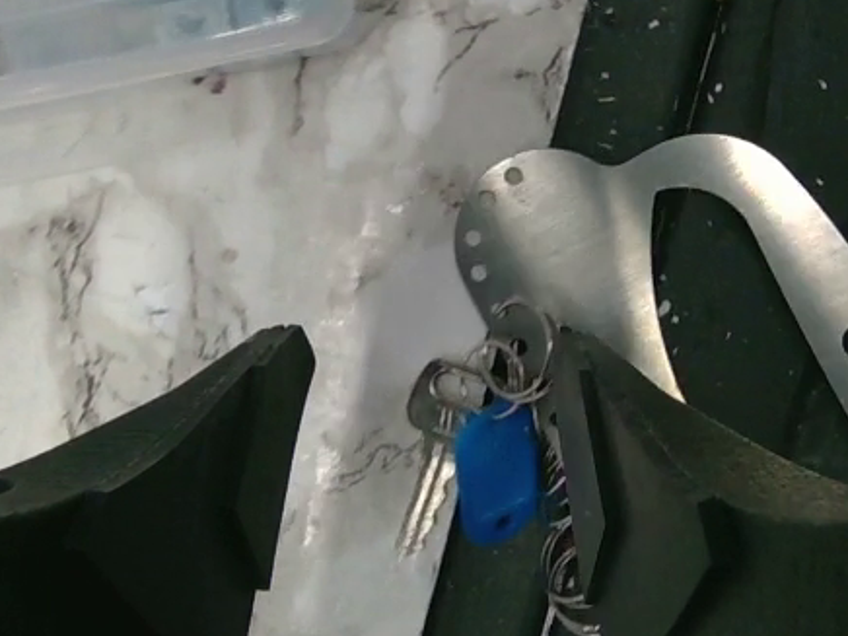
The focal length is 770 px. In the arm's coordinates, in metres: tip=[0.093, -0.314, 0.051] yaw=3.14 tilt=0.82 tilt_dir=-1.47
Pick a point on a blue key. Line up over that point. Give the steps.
Blue key: at (496, 446)
Spot straight below the gripper: (450, 319)
Gap right in the picture ~ 0.011 m
Gap up in the picture ~ -0.031 m
Picture right, in the arm's axes = (cos(yaw), sin(yaw)) = (cos(3.14), sin(3.14)) = (-1.000, 0.002)
Picture up, in the arm's axes = (-sin(yaw), cos(yaw)) = (-0.002, -1.000)
Move = gap right * picture right + gap up * picture up = 0.011 * (-1.000, 0.002) + (-0.031) * (-0.002, -1.000) = (-0.011, 0.031) m
Goal = tip + move = (0.093, -0.314) + (-0.011, 0.031) = (0.082, -0.283) m
Length of the move = sqrt((-0.011)**2 + 0.031**2) = 0.033 m
Lined up to begin with (within 0.02 m)? 0.033 >= 0.02, so no
